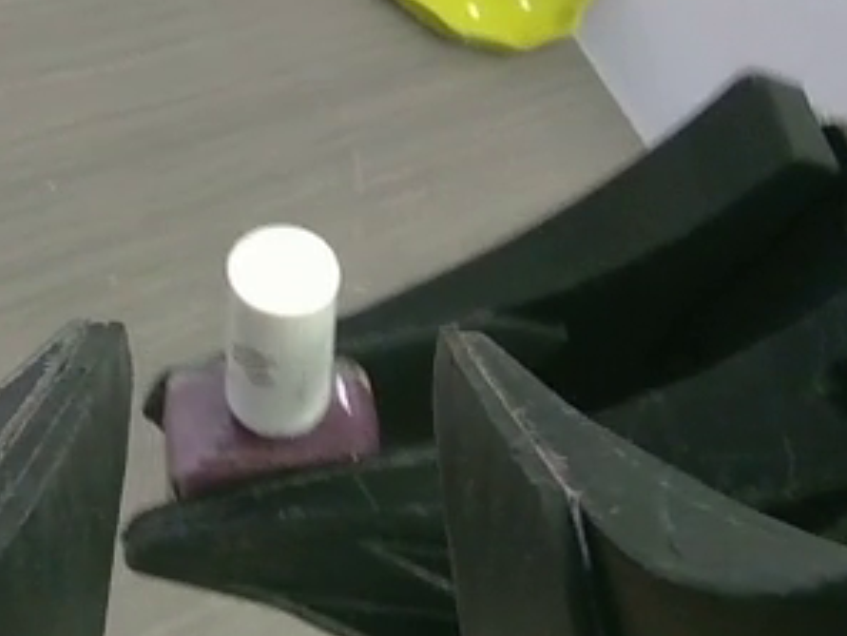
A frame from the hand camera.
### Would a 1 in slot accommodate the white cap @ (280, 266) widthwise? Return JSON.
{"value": true}

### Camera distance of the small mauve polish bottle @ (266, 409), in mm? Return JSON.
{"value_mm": 169}

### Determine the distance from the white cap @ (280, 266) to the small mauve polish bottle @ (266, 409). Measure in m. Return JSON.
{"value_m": 0.028}

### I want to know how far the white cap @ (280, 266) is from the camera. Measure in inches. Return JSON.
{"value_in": 6.0}

